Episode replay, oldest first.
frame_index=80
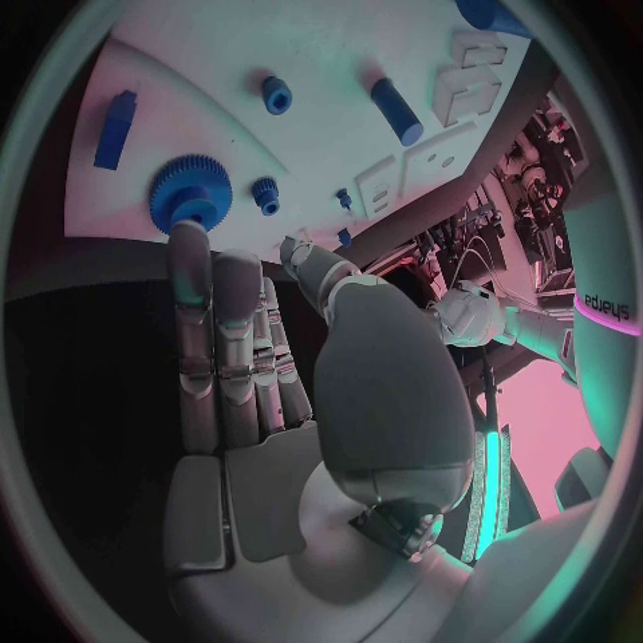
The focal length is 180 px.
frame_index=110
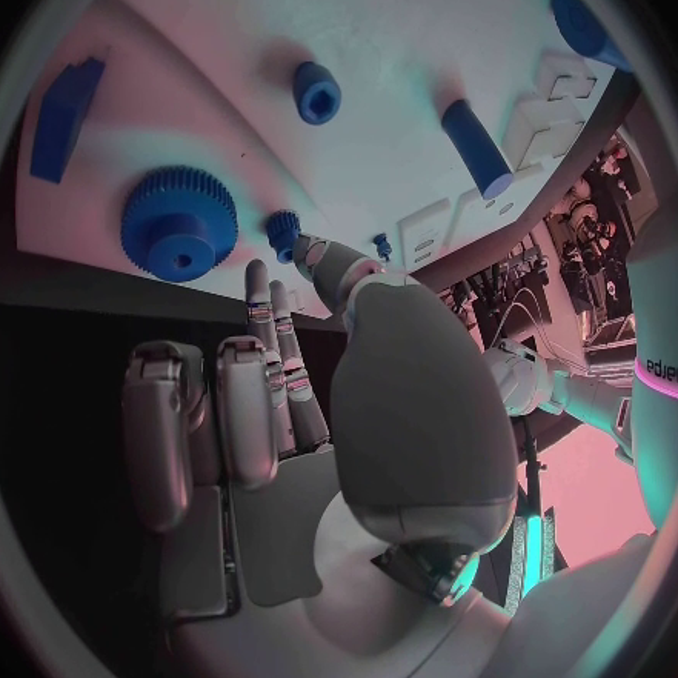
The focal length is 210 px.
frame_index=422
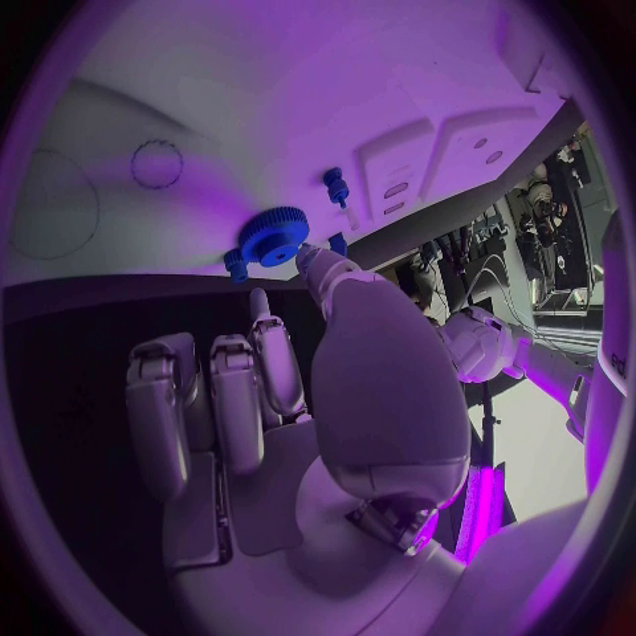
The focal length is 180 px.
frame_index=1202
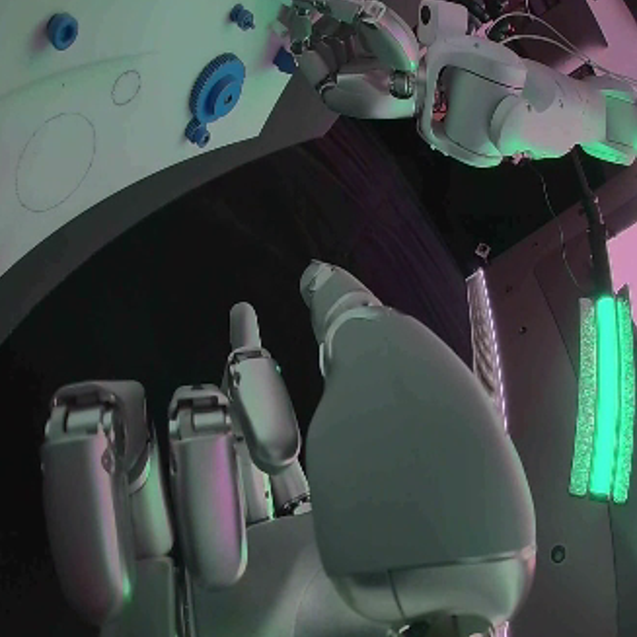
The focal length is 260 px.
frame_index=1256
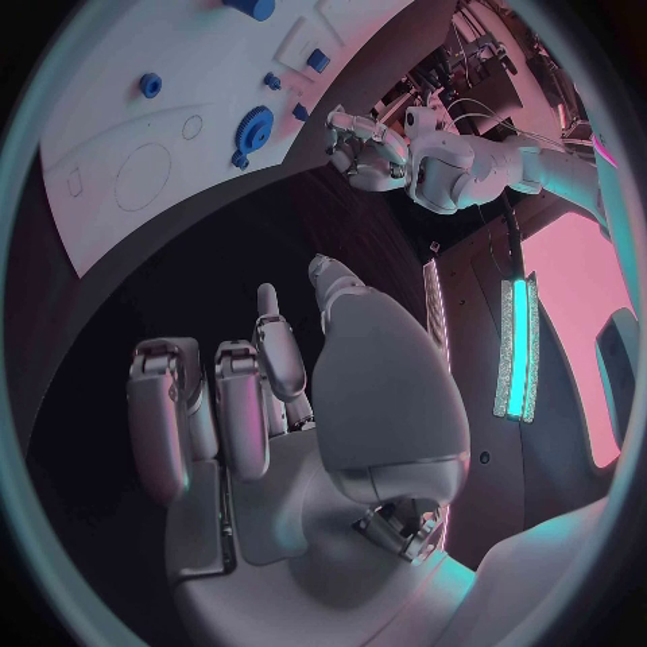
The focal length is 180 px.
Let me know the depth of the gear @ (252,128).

182 millimetres

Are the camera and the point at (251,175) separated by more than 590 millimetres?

no

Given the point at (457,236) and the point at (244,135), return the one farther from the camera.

the point at (457,236)

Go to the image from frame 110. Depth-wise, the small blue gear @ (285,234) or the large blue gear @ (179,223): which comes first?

the large blue gear

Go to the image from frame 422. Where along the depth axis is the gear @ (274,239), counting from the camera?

137 millimetres

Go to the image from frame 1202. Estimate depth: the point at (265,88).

302 millimetres

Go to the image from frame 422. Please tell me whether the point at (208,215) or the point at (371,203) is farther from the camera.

the point at (371,203)

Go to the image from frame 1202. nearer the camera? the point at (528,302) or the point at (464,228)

the point at (528,302)

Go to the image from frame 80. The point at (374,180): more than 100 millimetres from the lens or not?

yes

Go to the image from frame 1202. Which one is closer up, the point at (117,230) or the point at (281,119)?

the point at (117,230)

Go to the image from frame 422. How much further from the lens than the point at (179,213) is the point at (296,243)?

67 millimetres

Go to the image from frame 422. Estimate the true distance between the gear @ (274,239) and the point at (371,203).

94 millimetres

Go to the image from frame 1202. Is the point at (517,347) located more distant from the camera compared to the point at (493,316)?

no

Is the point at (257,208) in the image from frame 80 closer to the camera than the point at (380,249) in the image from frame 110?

yes

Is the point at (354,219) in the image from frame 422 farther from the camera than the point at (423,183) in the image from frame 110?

yes

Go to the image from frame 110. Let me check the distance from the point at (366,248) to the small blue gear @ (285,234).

109 millimetres

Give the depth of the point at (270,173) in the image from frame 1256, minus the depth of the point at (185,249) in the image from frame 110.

325 millimetres

